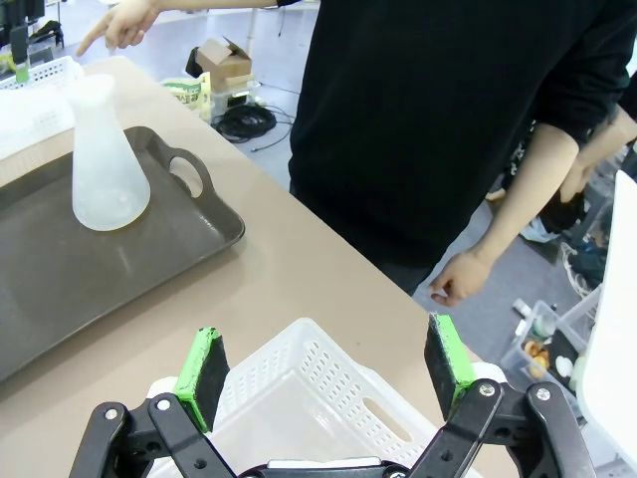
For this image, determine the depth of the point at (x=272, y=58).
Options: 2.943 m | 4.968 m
2.943 m
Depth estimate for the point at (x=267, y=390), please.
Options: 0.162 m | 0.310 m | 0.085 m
0.310 m
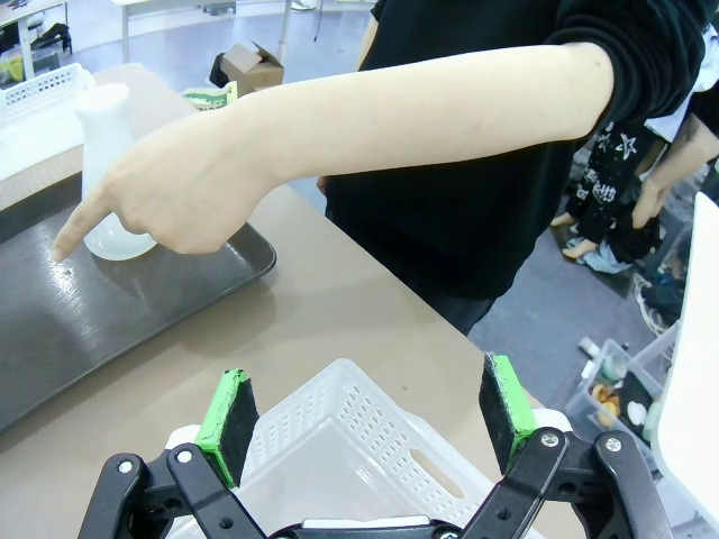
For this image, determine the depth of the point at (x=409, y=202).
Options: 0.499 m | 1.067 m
0.499 m
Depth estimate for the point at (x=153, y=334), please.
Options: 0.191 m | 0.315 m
0.315 m
